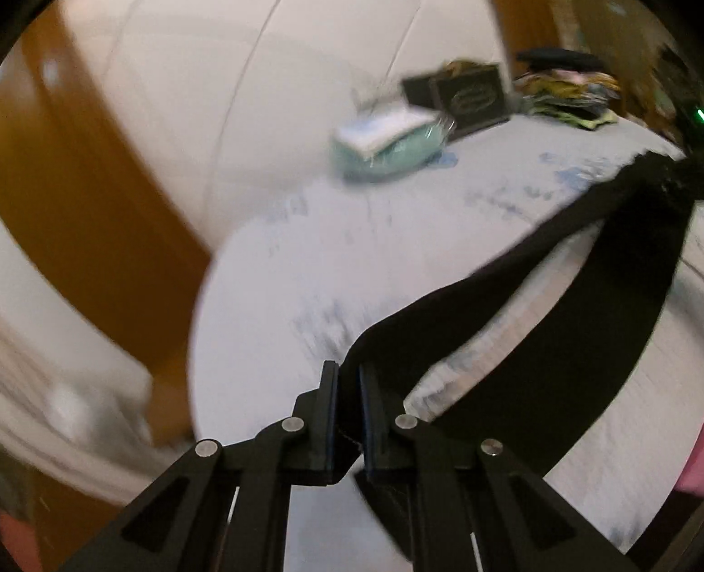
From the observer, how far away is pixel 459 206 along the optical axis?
16.00 inches

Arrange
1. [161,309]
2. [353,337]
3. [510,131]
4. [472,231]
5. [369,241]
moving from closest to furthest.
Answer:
[353,337], [472,231], [369,241], [510,131], [161,309]

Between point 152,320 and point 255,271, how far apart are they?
42.3 cm

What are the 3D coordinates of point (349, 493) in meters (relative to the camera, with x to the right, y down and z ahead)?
(-0.002, 0.177, 0.193)

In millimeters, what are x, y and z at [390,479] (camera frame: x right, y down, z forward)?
(11, 54, 65)

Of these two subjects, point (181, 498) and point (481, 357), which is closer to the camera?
point (181, 498)

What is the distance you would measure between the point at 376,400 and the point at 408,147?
513 mm

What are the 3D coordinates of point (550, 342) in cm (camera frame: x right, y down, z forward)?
(18.8, 5.1, 21.3)

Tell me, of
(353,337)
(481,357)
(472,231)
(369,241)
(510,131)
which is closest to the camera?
(481,357)

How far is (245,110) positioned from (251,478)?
80.3cm

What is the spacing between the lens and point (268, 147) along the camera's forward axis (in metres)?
0.692

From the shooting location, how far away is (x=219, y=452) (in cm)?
6.3

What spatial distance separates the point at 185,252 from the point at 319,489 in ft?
2.071

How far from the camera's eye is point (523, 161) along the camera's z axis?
44.5 centimetres

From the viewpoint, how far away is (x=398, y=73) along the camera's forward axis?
719mm

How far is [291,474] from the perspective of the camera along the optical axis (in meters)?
0.065

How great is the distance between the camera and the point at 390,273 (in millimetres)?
357

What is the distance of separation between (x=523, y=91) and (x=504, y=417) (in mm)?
931

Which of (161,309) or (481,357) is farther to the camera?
(161,309)

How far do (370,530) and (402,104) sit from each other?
1029 millimetres

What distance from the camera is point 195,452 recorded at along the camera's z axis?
0.062 meters

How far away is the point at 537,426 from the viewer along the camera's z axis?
173 millimetres

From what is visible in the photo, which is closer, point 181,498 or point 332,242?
point 181,498
